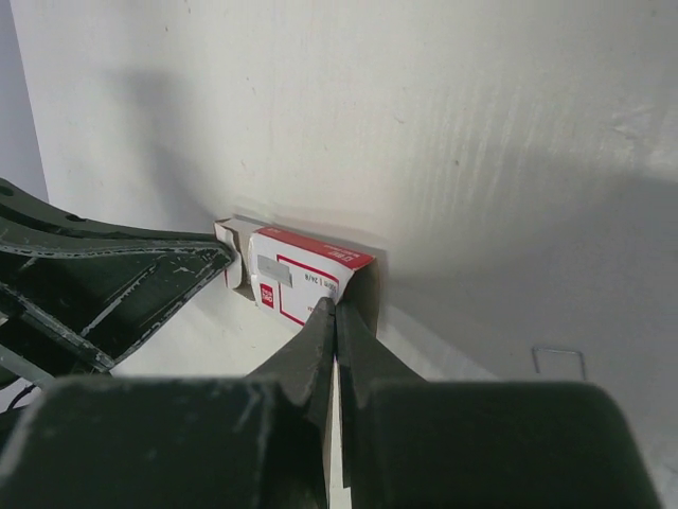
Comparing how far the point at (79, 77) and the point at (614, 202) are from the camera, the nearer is the point at (614, 202).
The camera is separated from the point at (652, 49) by 8.1 centimetres.
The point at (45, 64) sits 44.7 centimetres from the camera.
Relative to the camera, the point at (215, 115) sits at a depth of 20.8 centimetres.
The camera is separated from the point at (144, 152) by 28.7 centimetres.
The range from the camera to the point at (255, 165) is 19.1 centimetres.
